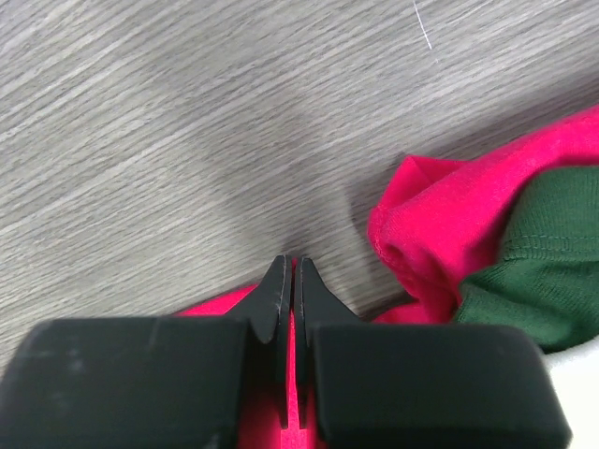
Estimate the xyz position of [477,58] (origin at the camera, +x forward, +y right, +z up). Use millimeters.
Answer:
(127, 62, 58)

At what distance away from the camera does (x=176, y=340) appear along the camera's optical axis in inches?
1.41

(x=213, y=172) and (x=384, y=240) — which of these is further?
(x=213, y=172)

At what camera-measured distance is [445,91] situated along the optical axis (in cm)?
13.0

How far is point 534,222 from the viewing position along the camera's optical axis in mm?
95

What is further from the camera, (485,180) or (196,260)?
(196,260)

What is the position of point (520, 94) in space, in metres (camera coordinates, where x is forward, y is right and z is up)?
(0.128, 0.078, 0.046)

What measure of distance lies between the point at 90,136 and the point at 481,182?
145mm

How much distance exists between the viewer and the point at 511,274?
0.09 meters

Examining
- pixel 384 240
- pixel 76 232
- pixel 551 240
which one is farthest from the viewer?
pixel 76 232

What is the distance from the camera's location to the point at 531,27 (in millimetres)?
123

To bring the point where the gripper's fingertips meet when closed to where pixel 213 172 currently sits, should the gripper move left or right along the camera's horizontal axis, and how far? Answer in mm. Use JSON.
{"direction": "left", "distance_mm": 32}

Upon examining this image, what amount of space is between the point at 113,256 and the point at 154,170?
0.04 meters

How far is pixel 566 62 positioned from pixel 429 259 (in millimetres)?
87

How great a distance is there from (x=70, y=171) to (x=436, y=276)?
0.485 ft

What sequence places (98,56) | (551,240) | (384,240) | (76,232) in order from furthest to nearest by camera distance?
(76,232), (98,56), (384,240), (551,240)

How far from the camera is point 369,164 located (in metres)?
0.14

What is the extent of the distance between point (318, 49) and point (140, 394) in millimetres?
128

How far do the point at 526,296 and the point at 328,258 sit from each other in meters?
0.07

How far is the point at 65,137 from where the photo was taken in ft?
0.48

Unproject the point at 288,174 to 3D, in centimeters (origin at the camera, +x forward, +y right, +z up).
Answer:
(14.3, -0.5, 1.9)

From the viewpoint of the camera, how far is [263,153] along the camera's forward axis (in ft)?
0.47

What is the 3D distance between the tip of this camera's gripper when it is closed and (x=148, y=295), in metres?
0.07

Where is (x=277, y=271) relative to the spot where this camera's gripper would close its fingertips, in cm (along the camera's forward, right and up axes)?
(-2.3, -0.5, 0.2)

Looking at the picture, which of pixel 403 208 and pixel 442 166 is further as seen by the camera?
pixel 442 166

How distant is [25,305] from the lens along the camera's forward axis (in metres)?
0.17
